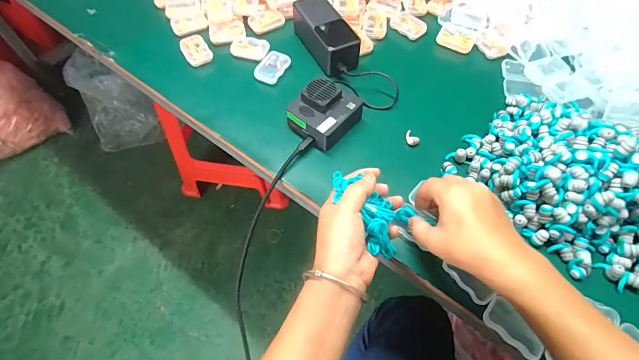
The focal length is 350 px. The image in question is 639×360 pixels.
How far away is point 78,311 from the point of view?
1059 millimetres

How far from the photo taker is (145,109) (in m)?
1.363

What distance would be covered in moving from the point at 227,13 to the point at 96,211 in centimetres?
98.8

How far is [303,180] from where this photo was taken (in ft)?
1.427

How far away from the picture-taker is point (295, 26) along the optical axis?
0.568 meters

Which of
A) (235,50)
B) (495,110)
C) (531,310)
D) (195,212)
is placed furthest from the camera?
(195,212)

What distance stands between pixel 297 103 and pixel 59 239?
1147 mm

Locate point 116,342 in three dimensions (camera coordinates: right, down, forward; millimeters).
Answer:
(-580, 463, 1005)

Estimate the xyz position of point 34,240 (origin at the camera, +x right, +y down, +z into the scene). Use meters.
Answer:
(-0.953, 0.203, 1.177)

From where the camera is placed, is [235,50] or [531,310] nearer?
[531,310]

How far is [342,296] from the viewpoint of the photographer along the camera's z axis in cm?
30.4

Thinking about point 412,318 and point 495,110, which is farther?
point 412,318

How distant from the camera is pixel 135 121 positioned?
4.461 feet

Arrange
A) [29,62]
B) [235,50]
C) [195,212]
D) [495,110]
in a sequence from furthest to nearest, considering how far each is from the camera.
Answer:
[29,62] > [195,212] > [235,50] > [495,110]

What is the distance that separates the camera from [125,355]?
3.237ft

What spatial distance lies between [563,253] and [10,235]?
152.3 cm

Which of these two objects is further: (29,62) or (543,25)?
(29,62)

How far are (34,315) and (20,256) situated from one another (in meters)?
0.220

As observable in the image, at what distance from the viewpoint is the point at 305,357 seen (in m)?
0.289

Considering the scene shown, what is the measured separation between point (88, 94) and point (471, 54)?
1402 millimetres

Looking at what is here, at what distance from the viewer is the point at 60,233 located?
3.918 ft

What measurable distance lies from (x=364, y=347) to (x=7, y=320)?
112.2 centimetres

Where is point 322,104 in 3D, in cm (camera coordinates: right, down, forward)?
(0.4, -9.4, 43.8)
